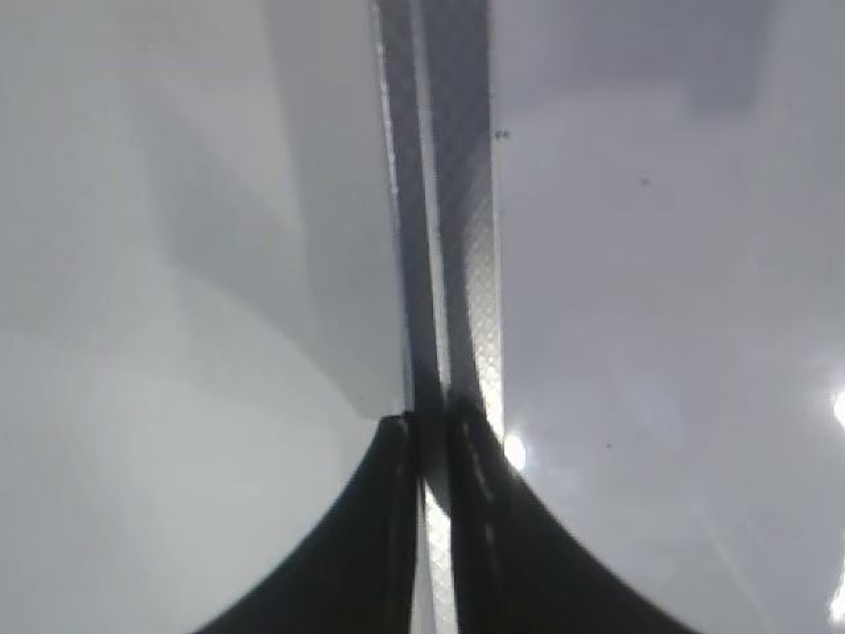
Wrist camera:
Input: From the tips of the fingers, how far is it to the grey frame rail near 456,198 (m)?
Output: Approximately 0.053 m.
